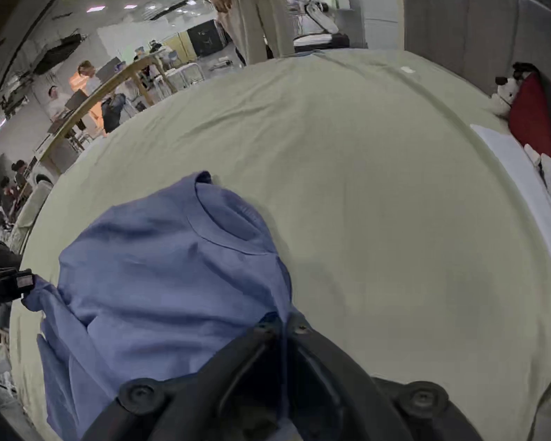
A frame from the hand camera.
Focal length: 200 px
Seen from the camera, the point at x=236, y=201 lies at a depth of 6.7 inches.
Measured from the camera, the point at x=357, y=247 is 5.5 inches away.
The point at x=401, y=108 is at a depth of 9.0 inches.
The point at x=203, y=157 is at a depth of 10.0 inches.
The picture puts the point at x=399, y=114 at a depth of 8.7 inches.
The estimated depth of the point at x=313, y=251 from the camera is 5.8 inches.
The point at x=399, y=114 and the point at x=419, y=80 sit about 7.8 inches from each other.
